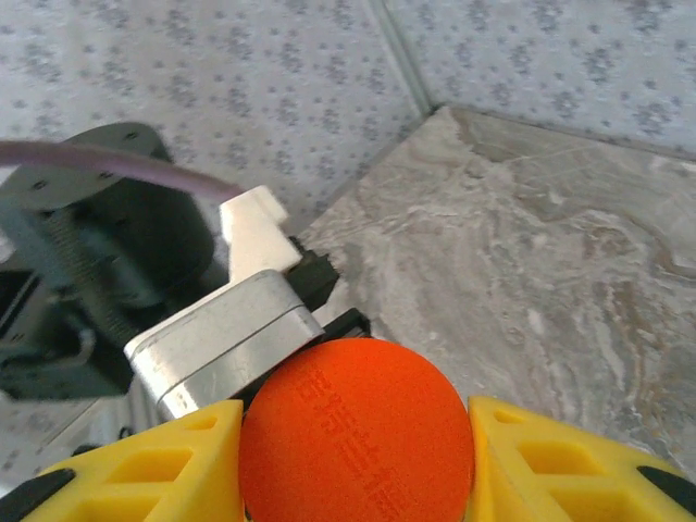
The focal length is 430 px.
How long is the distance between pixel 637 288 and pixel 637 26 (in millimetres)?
268

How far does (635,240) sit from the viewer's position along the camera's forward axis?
446 millimetres

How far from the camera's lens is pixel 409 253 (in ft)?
1.982

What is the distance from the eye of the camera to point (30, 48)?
21.30 inches

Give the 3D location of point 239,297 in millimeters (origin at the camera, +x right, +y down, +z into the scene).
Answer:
(-27, 9, 105)

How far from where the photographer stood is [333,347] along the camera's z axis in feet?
0.310

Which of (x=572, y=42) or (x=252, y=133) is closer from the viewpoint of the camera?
(x=572, y=42)

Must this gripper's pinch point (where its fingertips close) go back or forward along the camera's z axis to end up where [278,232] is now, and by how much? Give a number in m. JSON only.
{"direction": "forward", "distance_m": 0.033}

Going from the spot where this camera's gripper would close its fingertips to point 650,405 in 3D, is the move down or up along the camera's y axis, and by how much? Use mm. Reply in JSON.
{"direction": "down", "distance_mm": 84}

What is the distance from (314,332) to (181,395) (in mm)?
33

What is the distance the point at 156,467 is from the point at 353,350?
0.043 m

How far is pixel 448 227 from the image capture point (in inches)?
23.48

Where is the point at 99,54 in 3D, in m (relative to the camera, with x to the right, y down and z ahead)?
(-0.343, -0.284, 0.577)

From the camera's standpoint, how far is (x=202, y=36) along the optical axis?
627 millimetres

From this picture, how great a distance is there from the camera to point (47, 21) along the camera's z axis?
53.8 cm

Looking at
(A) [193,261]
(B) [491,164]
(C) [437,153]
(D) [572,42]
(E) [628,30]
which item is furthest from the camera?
(C) [437,153]

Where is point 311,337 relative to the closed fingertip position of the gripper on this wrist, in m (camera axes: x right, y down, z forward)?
(-0.010, -0.017, 0.010)

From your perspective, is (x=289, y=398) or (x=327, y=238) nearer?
(x=289, y=398)

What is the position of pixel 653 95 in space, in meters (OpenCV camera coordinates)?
(0.340, -0.186, 0.470)

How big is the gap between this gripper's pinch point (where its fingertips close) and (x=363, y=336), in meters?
0.084

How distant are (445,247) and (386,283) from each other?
0.307ft

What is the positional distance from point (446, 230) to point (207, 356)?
20.86 inches

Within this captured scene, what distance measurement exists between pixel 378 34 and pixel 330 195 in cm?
30.4

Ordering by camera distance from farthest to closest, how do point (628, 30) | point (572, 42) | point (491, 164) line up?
point (491, 164) > point (572, 42) > point (628, 30)

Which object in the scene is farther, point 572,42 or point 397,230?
point 397,230

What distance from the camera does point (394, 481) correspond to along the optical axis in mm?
80

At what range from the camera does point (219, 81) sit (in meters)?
0.663
